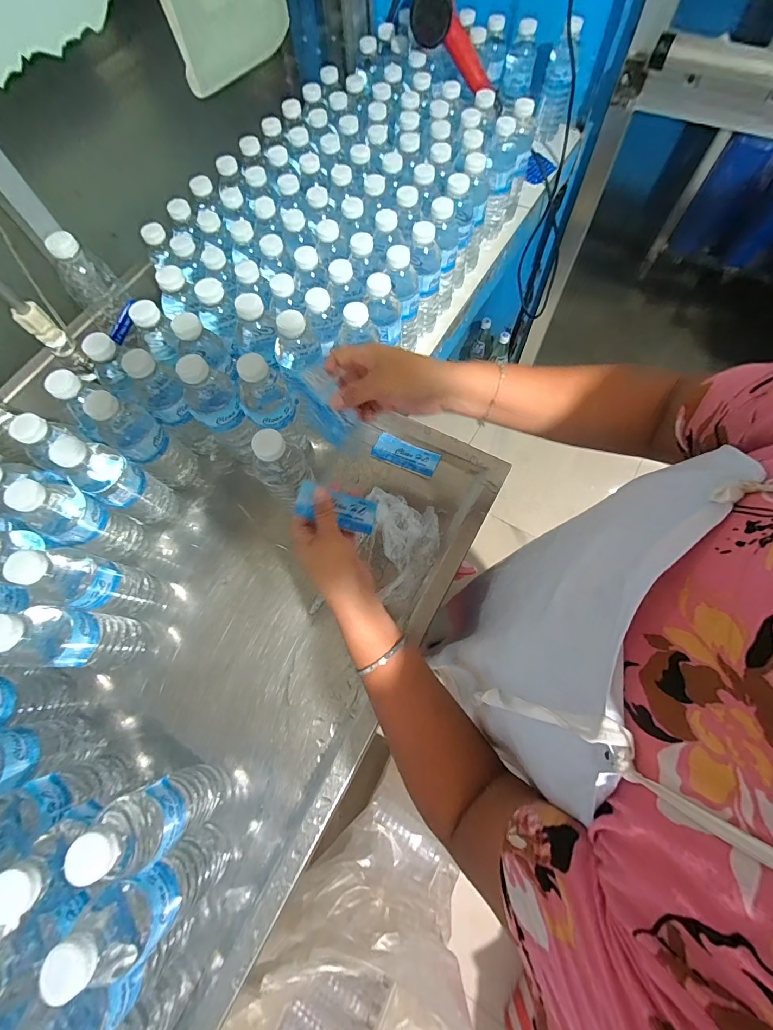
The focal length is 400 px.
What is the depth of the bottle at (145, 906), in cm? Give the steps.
Endpoints: (214, 826), (50, 1008)
Actual size ≈ 21.0 cm
Size in the image = sqrt((214 - 50)^2 + (1008 - 826)^2) = 245 px
Distance = focal length * actual size / size in the image = 400 * 21.0 / 245 = 34.3 cm
